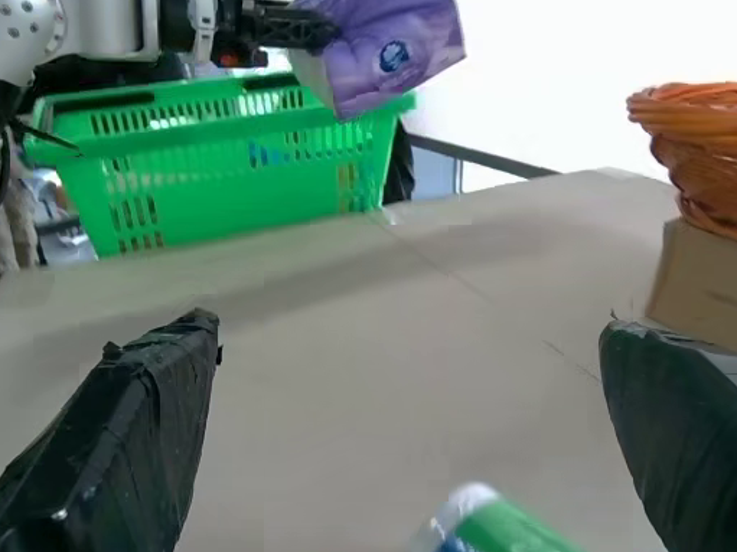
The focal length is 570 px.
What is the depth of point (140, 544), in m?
0.067
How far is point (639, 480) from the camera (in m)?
0.088
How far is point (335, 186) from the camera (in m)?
0.661
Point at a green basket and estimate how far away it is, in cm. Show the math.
Location: (198, 160)
Opposite edges: (61, 178), (392, 139)
Size in the image = √((392 - 61)² + (178 - 139)²) = 333 px
Physical size ≈ 35.3 cm
Distance = focal length · physical size / size in the image = 570 · 35.3 / 333 = 60.4 cm
